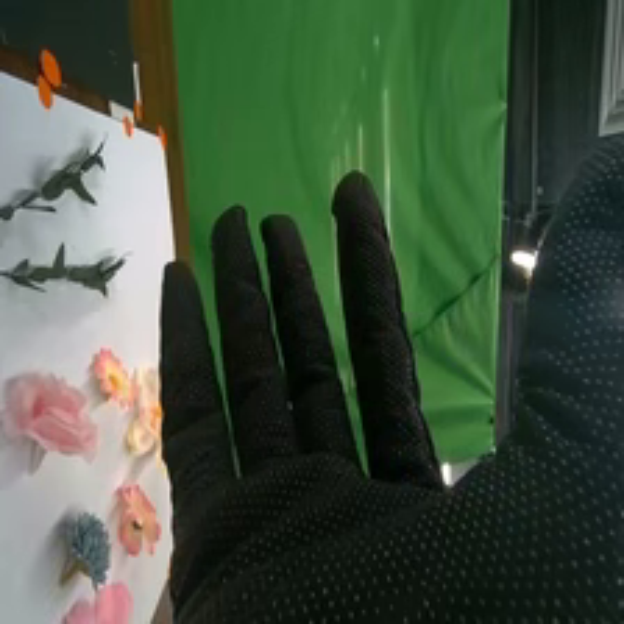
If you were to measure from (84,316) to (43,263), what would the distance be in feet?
0.152

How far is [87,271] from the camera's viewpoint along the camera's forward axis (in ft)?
0.892

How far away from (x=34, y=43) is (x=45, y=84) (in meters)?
0.016

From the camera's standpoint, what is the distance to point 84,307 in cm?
26.7

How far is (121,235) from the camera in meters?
0.323

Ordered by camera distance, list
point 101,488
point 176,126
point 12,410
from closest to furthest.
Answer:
point 12,410
point 101,488
point 176,126

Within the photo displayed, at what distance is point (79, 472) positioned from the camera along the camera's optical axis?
0.830ft

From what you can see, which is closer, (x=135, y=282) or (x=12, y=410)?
(x=12, y=410)

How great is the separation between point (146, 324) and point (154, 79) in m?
0.188

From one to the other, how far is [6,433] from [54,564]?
0.218ft

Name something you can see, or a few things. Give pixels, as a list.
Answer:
- large pink bloom (48, 413)

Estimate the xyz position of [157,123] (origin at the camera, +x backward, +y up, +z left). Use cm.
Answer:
(-41.7, 14.0, 21.0)

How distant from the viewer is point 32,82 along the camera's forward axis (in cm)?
22.4

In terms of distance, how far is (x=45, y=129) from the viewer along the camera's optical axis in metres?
0.234

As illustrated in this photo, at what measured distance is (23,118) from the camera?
0.216 metres

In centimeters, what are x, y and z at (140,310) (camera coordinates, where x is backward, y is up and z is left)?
(-35.6, 0.0, 19.8)

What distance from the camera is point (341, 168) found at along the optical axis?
0.592 metres

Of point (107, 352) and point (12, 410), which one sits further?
point (107, 352)
